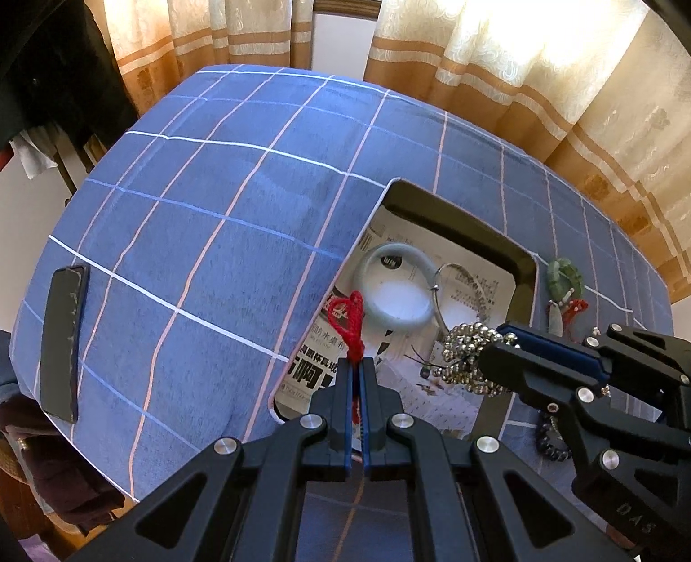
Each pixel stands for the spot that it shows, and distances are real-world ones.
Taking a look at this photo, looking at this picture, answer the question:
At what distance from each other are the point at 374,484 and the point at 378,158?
1.002ft

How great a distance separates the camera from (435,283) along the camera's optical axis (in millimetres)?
213

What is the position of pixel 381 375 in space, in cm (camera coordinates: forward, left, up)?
(19.6, -2.6, -7.0)

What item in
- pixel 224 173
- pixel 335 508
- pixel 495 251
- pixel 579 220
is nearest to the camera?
pixel 335 508

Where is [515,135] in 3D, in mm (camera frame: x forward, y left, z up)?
(612, -490, 432)

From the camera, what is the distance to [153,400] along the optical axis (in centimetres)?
16.2

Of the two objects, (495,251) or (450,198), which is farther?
(450,198)

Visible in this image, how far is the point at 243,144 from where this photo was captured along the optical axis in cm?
26.7

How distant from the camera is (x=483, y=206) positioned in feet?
0.91

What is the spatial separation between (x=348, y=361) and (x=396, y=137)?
0.927 ft

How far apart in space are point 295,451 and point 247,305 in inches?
6.07

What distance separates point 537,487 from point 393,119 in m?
0.38

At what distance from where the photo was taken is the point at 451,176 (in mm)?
286

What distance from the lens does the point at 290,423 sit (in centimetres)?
7.5

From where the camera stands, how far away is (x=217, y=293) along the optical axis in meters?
0.20

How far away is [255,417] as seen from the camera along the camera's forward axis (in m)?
0.17

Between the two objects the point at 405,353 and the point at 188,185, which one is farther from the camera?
the point at 188,185
